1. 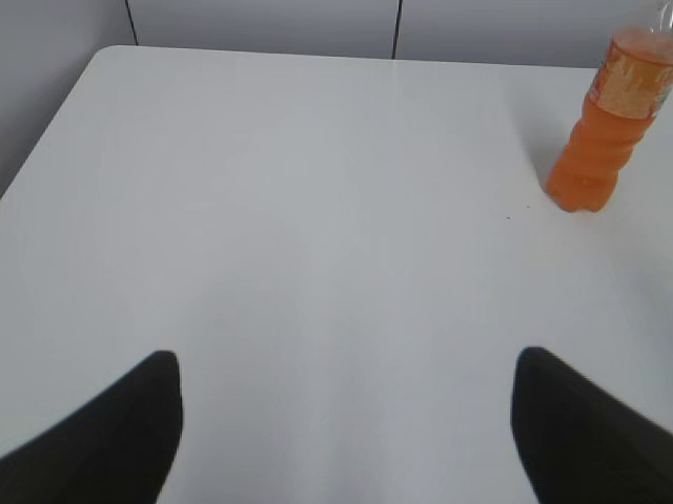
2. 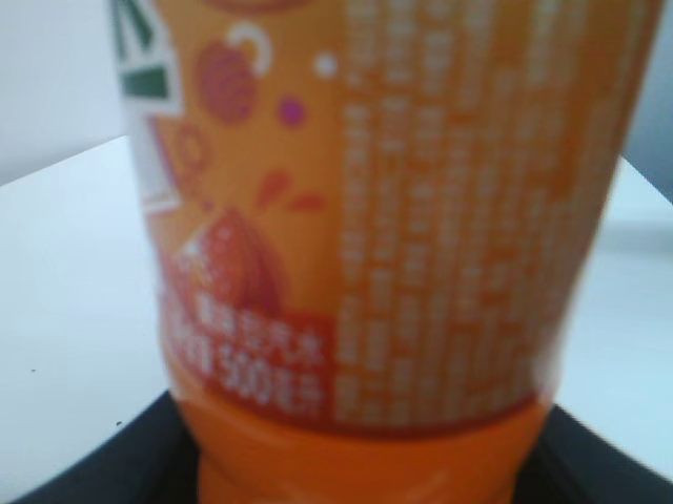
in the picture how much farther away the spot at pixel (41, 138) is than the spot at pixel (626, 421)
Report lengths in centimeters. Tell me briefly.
by 24.2 centimetres

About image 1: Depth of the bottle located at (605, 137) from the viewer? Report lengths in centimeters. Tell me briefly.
Looks like 44.0 centimetres.

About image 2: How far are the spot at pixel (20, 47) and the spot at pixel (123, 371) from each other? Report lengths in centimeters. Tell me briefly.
Straight line: 30.2 centimetres.

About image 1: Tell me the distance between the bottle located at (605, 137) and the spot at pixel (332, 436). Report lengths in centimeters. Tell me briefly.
33.0 centimetres

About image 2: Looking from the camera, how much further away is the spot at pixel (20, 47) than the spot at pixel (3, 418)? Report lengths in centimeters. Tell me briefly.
Roughly 21.1 centimetres farther from the camera.

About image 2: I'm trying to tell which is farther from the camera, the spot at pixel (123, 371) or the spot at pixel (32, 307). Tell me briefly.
The spot at pixel (32, 307) lies farther out.

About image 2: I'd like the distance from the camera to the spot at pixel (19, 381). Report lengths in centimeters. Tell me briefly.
Its depth is about 17.4 centimetres.

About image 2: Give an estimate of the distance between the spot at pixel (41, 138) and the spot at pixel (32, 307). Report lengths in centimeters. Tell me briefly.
Around 23.3 centimetres.

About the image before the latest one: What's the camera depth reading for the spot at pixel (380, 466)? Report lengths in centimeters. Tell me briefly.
Estimated at 32.7 centimetres.

